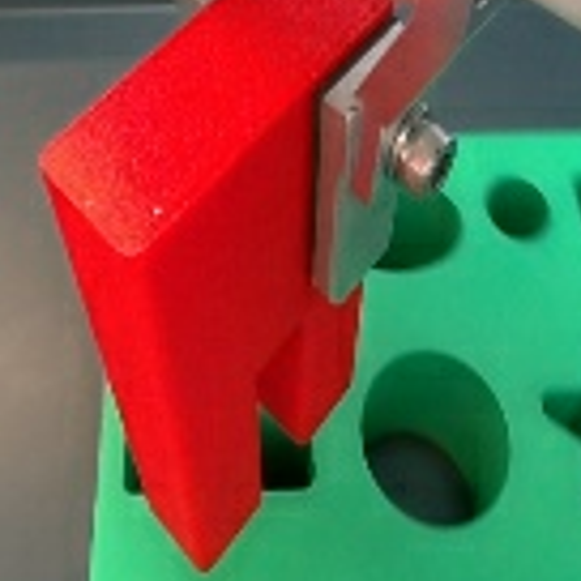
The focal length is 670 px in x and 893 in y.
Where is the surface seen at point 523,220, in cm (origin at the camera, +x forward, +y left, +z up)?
(30.0, -10.2, 2.3)

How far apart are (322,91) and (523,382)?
0.522 feet

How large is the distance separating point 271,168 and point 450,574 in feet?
0.46

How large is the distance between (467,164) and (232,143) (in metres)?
0.20

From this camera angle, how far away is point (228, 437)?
0.498 ft

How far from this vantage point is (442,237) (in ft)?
0.97

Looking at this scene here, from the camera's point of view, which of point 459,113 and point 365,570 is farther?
point 459,113

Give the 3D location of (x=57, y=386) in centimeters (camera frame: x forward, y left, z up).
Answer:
(29.2, 10.4, -3.2)

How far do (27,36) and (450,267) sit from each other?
275 millimetres

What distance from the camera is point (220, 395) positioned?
0.14m

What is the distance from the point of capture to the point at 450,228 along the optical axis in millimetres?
289

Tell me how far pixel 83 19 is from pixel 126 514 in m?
0.27

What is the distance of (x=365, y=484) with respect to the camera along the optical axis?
8.90 inches

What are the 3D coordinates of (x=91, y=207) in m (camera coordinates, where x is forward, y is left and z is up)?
(0.107, 0.032, 0.010)

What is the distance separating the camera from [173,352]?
0.394 feet

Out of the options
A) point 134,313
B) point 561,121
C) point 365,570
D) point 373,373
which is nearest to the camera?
point 134,313

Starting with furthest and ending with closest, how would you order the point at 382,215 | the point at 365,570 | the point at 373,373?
the point at 373,373, the point at 365,570, the point at 382,215

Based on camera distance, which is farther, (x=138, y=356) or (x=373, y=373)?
(x=373, y=373)

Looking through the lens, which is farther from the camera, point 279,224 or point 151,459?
point 151,459

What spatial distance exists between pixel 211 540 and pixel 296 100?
97mm

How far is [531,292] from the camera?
0.27m

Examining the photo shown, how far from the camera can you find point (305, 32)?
121mm

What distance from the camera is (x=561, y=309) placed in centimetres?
26.2
